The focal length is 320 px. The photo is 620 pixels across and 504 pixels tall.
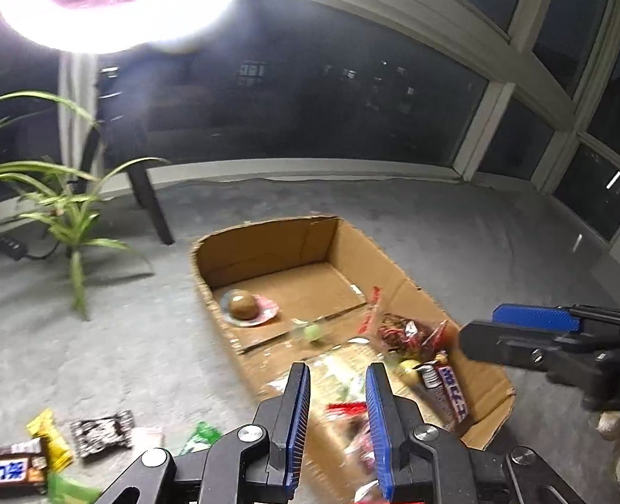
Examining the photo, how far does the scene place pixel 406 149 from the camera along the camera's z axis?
2.325 ft

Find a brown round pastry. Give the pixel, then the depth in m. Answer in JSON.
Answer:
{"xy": [243, 306], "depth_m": 0.273}

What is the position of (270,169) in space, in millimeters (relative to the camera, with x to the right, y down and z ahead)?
(-68, -141, 538)

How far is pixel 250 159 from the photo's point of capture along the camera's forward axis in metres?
0.532

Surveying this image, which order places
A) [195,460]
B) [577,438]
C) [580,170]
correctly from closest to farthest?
[195,460]
[577,438]
[580,170]

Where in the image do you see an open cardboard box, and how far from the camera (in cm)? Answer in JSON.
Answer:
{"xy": [266, 236], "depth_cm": 31.3}

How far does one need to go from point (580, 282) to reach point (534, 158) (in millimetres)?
778

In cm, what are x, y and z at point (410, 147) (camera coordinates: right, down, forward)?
(23.2, -25.5, 71.2)

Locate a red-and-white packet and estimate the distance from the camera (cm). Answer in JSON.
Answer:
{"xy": [365, 462], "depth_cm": 14.2}

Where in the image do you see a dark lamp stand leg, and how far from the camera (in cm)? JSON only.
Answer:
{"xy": [152, 204], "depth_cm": 31.8}

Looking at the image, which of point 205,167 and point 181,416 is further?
point 205,167

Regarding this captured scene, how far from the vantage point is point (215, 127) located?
468mm

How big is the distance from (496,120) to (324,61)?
0.527 m

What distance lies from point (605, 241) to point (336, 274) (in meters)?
1.406

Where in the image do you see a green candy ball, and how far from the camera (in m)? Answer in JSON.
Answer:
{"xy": [313, 332], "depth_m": 0.280}

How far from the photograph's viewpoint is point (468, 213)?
64.6 centimetres

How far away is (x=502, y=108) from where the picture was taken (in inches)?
26.85

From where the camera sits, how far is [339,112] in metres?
0.562

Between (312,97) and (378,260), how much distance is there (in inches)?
13.81

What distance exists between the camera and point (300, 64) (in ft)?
1.515

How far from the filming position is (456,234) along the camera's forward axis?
0.538 meters

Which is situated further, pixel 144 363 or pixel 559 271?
pixel 559 271
